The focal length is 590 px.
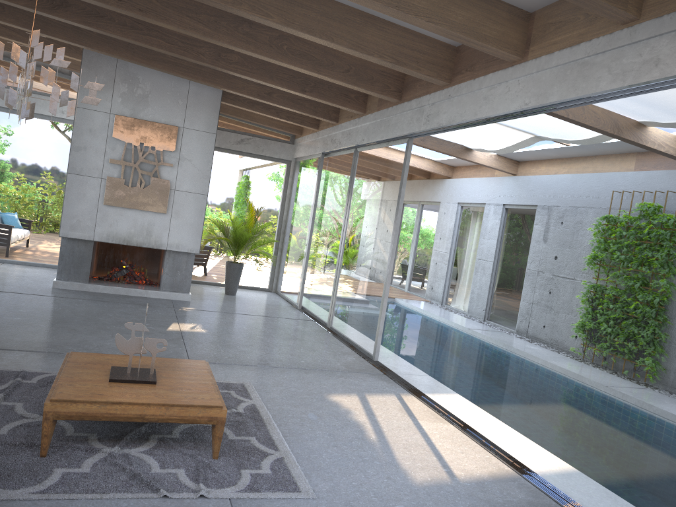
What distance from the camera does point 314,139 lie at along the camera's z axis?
411 inches

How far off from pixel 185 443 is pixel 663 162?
7936 mm

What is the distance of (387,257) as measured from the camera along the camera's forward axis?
7150 mm

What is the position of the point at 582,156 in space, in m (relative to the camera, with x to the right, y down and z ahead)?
(4.26, -1.70, 10.20)

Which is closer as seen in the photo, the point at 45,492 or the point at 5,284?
the point at 45,492

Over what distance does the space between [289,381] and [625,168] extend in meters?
6.71

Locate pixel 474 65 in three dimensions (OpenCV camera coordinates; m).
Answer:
(1.28, -1.76, 5.45)

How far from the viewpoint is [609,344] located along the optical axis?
9.01 m

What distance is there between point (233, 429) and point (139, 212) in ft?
18.2

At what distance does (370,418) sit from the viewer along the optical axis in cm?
499

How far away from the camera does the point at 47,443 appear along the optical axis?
11.1 ft

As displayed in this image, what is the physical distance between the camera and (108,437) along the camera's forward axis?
377 centimetres

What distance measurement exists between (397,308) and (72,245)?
675cm

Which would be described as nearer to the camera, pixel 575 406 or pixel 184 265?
pixel 575 406

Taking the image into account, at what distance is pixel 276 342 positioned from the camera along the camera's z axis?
7.35 meters

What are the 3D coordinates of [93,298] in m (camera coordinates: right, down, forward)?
(-3.50, 0.64, 8.38)

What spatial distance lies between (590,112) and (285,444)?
5669 millimetres

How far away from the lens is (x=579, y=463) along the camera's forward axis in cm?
484

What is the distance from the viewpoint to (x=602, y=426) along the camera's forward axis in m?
6.07

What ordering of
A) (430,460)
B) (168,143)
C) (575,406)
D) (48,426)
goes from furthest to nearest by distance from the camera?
(168,143)
(575,406)
(430,460)
(48,426)

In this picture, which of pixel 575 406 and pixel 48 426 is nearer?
pixel 48 426

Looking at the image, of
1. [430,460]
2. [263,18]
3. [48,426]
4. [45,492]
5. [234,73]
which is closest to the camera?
[45,492]

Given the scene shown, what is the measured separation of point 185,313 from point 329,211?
9.28 ft
